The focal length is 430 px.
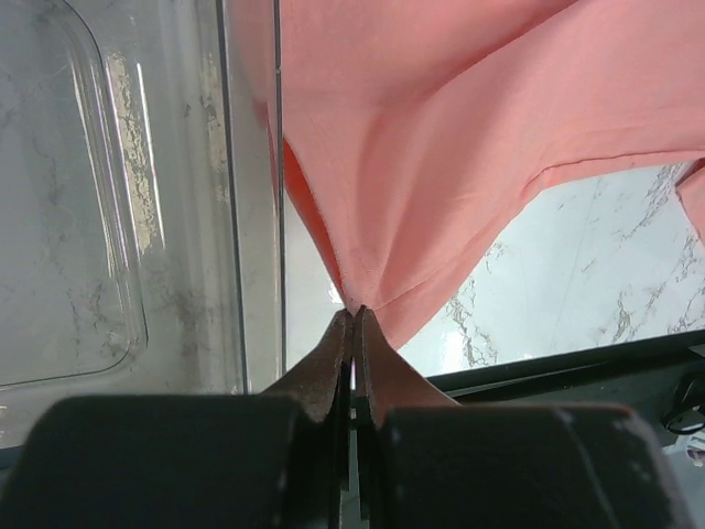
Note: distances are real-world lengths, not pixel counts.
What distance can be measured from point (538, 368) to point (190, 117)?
12.24 inches

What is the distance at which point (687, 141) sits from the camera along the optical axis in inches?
11.26

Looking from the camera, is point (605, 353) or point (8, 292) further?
point (605, 353)

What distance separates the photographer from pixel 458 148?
9.12 inches

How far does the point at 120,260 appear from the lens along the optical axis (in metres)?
0.212

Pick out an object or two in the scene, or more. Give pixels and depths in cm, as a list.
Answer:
- cloth [441, 143]: 23.1 cm

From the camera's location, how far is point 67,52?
17.2cm

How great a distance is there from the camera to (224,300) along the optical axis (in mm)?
238

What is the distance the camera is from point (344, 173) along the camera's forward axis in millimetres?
223

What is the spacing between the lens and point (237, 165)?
0.210 metres

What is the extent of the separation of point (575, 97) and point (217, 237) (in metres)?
0.217

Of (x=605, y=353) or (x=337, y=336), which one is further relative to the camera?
(x=605, y=353)

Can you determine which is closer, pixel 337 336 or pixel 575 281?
pixel 337 336

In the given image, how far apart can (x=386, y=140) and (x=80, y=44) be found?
0.456 ft

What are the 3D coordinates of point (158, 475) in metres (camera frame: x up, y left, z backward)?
(-0.015, 0.014, -0.030)

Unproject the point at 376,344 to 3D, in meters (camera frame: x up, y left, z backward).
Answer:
(-0.019, -0.004, -0.108)

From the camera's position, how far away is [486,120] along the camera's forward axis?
226 millimetres
